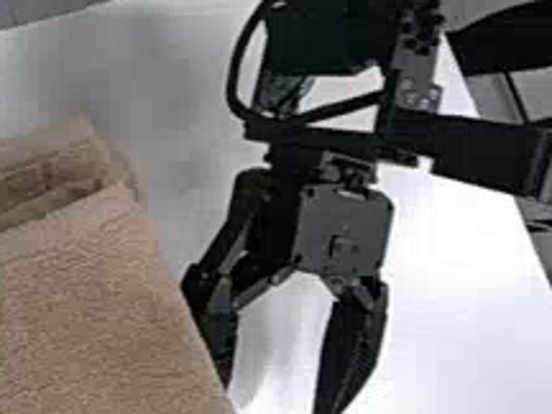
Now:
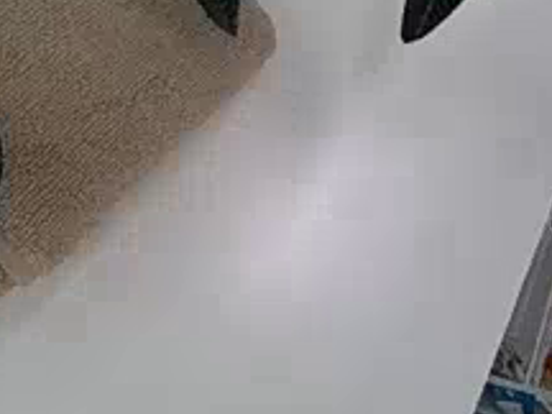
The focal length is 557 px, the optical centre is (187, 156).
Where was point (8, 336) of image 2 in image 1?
out of view
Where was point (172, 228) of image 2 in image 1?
out of view
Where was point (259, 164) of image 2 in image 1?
out of view
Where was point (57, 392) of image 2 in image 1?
out of view
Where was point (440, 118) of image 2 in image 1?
out of view
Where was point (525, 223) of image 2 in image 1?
out of view
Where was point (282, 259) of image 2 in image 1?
out of view
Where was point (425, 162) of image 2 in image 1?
out of view
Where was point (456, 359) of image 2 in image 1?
out of view
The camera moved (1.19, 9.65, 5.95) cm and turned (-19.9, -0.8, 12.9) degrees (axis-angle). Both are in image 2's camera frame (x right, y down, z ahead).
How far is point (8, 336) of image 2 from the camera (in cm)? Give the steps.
Match in image 1: out of view, so can't triangulate
Depth ≈ 23.3 cm
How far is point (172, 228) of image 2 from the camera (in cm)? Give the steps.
Match in image 1: out of view, so can't triangulate
Depth ≈ 28.1 cm
